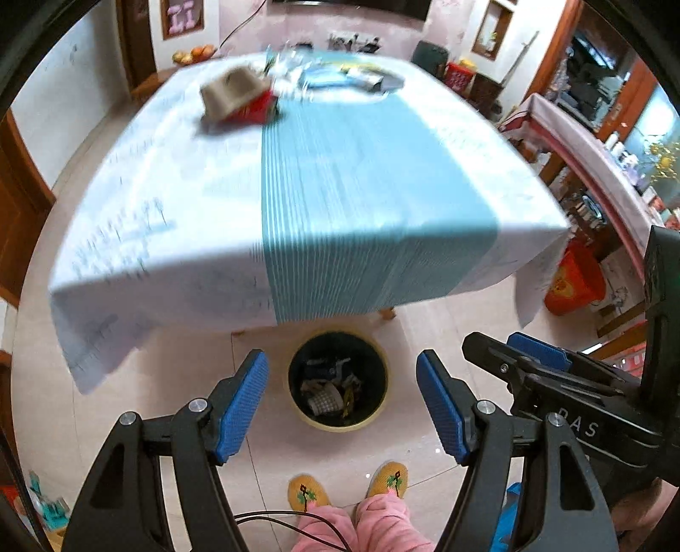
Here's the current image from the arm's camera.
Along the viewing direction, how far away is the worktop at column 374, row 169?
24.2 centimetres.

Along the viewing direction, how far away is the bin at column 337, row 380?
70.3 centimetres.

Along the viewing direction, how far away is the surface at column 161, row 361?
69.9 centimetres.

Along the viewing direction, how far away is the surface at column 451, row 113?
36.2 centimetres.

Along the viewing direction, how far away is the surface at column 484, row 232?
23.6 centimetres.

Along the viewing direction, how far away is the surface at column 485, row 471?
4.7 centimetres.

